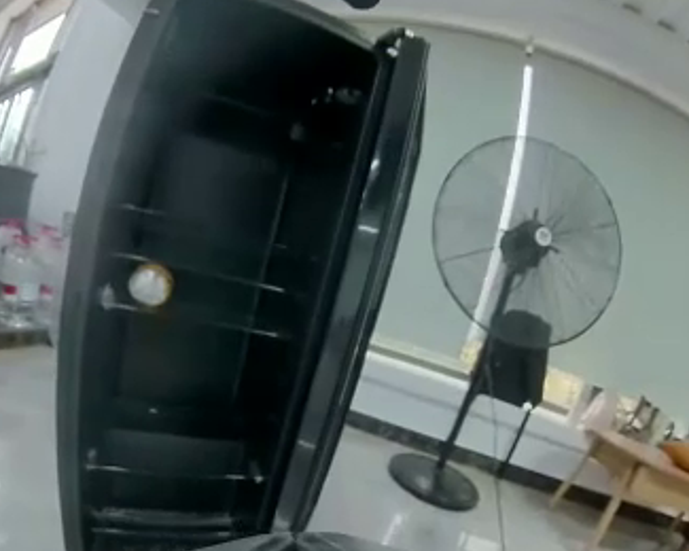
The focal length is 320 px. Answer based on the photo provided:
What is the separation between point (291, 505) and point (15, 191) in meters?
3.209

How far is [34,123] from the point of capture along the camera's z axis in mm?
2024

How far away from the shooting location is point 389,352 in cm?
175.3

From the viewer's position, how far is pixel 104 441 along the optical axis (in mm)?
437

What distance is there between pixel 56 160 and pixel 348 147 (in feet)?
8.912

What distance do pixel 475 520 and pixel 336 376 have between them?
971 millimetres

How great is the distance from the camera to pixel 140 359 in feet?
1.961

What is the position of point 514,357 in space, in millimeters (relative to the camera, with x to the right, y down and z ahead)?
(847, 357, 1500)

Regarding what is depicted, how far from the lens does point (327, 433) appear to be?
0.438 meters

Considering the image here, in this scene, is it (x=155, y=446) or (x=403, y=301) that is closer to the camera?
(x=155, y=446)

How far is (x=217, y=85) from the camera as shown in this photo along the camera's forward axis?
64.6 centimetres

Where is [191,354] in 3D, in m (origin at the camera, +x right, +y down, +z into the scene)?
(-0.344, 0.167, 0.655)

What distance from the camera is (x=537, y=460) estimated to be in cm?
148.7

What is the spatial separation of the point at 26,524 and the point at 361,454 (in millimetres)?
1196

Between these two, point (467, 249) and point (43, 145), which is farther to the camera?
point (43, 145)

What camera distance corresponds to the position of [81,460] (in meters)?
0.315

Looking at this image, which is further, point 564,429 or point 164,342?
point 564,429

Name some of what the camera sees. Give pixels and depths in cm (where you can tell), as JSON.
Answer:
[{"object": "low wooden table", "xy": [643, 458]}, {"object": "pedestal fan", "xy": [528, 251], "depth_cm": 121.9}]
